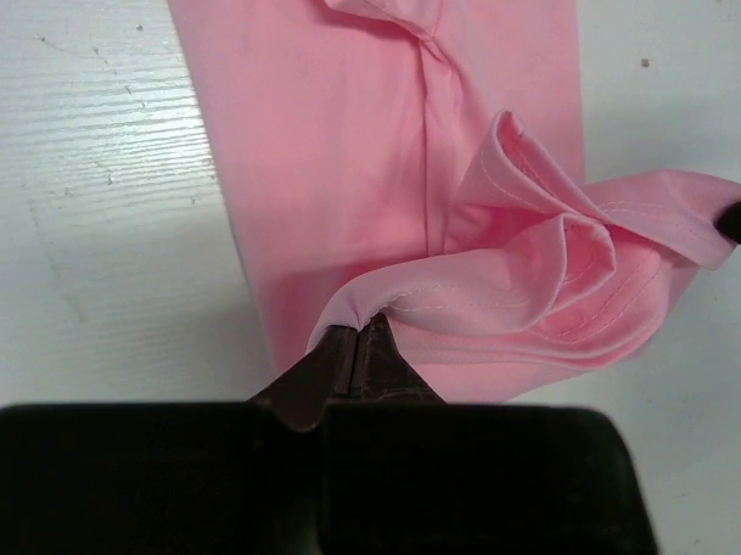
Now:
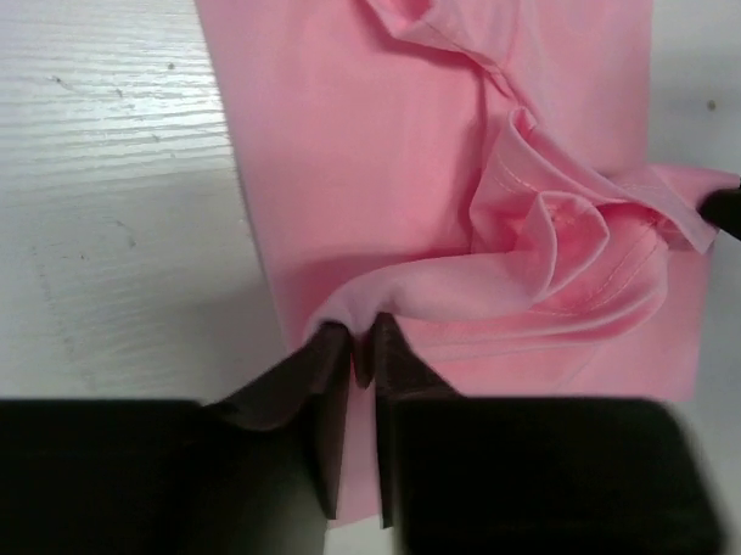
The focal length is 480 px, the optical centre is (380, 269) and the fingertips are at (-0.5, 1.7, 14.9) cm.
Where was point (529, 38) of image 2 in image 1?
[455, 5]
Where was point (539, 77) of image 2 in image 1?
[468, 42]
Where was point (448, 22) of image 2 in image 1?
out of view
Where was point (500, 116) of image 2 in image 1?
[438, 83]
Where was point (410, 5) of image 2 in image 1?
out of view
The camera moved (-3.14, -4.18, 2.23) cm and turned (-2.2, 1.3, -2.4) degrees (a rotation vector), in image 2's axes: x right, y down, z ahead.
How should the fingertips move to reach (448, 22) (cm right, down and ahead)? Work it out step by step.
In image 1: out of view, so can't triangulate
Depth by eye ≈ 19.0 cm
Right of the camera = (x − centre x) × depth / focal length = (448 − 380) × 19.0 / 480 = 2.7 cm
Down from the camera = (y − centre y) × depth / focal length = (22 − 269) × 19.0 / 480 = -9.8 cm
From the fingertips = (right, down, depth) − fingertips = (2.7, -9.8, 19.0) − (-0.5, 1.7, 14.9) = (3.2, -11.5, 4.1) cm
Between the fingers? no
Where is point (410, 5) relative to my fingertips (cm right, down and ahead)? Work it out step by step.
In image 1: out of view, so can't triangulate
Depth by eye ≈ 19.1 cm
Right of the camera = (x − centre x) × depth / focal length = (410 − 380) × 19.1 / 480 = 1.2 cm
Down from the camera = (y − centre y) × depth / focal length = (5 − 269) × 19.1 / 480 = -10.5 cm
From the fingertips = (right, down, depth) − fingertips = (1.2, -10.5, 19.1) − (-0.5, 1.7, 14.9) = (1.7, -12.2, 4.2) cm
Between the fingers? no
